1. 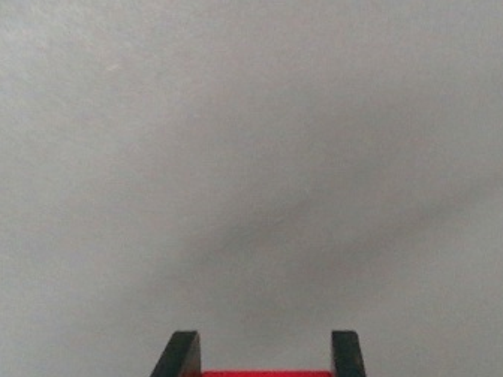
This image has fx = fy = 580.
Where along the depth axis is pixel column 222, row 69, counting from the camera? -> Pixel column 222, row 69 sits about 31.8 cm away.
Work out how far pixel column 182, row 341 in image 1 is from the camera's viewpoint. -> 15.6 cm or so.
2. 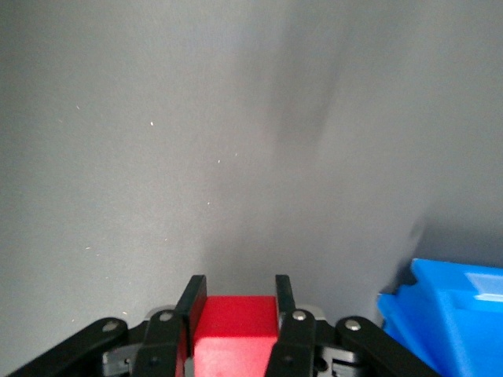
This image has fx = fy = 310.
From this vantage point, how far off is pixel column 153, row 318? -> Maybe 11.7 cm.
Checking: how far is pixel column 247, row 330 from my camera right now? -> Roughly 12.5 cm.
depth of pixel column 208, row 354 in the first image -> It's roughly 41.1 cm from the lens.
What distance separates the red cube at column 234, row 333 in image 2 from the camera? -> The depth is 12.4 cm.
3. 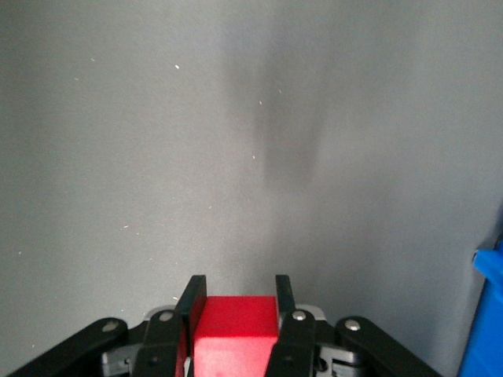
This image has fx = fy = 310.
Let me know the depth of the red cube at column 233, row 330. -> Roughly 12.2 cm.
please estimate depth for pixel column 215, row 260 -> I'd say 28.8 cm.
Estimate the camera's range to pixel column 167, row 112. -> Approximately 24.4 cm.
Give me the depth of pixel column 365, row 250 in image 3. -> 28.8 cm, roughly.
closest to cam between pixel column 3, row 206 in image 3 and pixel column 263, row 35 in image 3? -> I'd say pixel column 263, row 35 in image 3.
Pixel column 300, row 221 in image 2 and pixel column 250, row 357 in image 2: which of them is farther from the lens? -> Farther: pixel column 300, row 221 in image 2
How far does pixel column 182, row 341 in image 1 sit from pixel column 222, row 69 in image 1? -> Straight line: 19.4 cm.
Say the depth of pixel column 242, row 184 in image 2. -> That's 30.5 cm.
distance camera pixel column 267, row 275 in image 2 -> Close to 34.2 cm.
